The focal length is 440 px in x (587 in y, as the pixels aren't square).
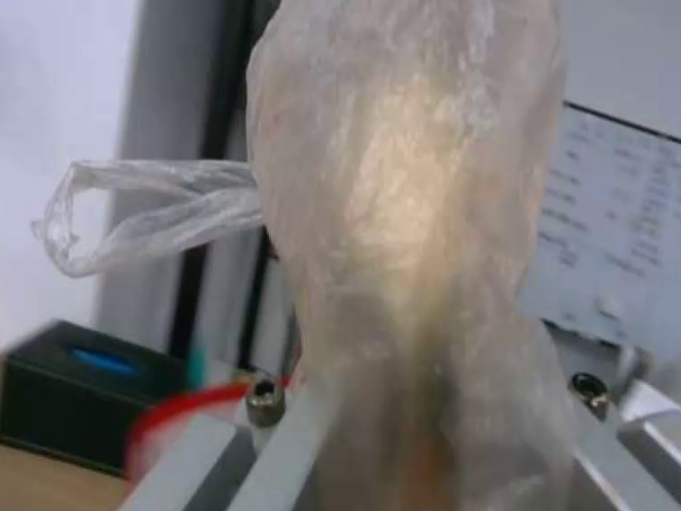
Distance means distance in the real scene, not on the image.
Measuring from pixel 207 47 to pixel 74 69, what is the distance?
0.720 feet

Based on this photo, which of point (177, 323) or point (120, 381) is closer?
point (120, 381)

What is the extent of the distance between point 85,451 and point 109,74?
41.6 cm

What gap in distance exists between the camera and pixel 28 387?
22.70 inches

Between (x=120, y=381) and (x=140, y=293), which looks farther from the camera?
(x=140, y=293)

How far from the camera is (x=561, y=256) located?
262.6 cm

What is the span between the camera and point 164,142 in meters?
0.776

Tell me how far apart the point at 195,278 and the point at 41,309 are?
248mm

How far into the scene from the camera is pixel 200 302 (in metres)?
0.842

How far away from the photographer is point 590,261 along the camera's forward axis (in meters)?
2.616

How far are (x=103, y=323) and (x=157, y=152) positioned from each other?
0.234 meters

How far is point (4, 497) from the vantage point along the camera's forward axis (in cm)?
52.4

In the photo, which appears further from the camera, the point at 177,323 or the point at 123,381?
the point at 177,323

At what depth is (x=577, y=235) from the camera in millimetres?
2609

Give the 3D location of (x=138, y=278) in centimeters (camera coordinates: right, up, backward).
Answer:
(-36.4, -3.2, -80.9)

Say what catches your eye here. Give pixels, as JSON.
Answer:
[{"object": "clear baggie", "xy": [409, 240]}]

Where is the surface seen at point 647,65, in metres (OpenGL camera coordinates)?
(1.716, 0.799, -2.407)

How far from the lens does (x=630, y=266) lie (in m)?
2.609
